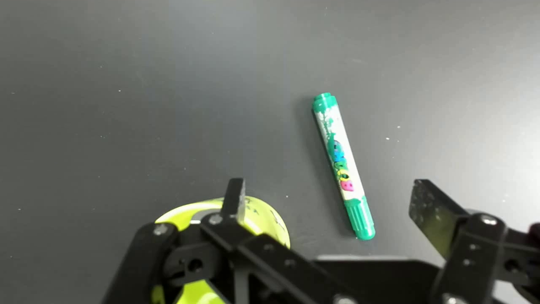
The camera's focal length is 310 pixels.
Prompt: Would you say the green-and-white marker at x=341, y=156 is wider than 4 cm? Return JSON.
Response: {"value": false}

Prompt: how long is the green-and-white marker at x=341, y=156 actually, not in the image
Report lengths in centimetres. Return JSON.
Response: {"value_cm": 12.1}

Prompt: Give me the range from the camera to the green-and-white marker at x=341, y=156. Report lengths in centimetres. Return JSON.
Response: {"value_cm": 24.4}

